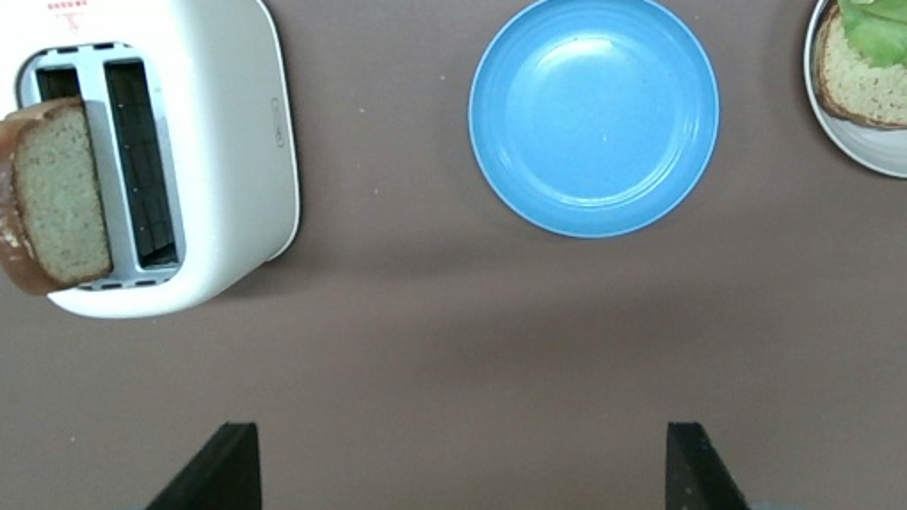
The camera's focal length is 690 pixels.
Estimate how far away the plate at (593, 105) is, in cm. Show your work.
Physical size ≈ 19.8 cm
Edges: (470, 112), (717, 112)
Size in the image = 717 - 470 = 247 px
Distance = focal length × physical size / size in the image = 690 × 19.8 / 247 = 55.3 cm
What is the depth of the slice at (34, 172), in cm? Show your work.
Physical size ≈ 10.1 cm
Edges: (23, 109), (55, 289)
Size in the image = √((55 - 23)² + (289 - 109)²) = 183 px
Distance = focal length × physical size / size in the image = 690 × 10.1 / 183 = 38.1 cm
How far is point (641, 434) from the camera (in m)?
0.61
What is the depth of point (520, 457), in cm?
61.7
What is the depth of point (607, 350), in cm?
60.1
